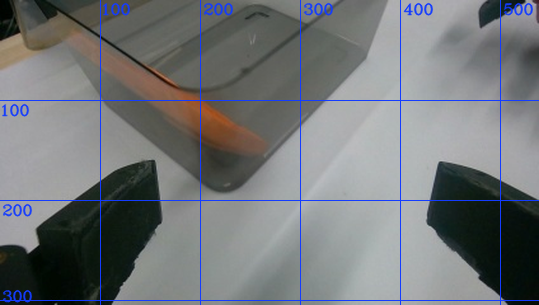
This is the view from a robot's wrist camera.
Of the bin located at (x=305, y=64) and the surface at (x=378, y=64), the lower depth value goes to the bin located at (x=305, y=64).
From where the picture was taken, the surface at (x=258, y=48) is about 295 mm away.
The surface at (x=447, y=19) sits 337 mm from the camera.
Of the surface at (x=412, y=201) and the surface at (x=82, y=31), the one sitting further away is the surface at (x=412, y=201).
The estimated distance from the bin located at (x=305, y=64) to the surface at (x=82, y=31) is 127 mm.
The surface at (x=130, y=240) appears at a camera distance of 70 mm.
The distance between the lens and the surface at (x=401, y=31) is 322 mm.
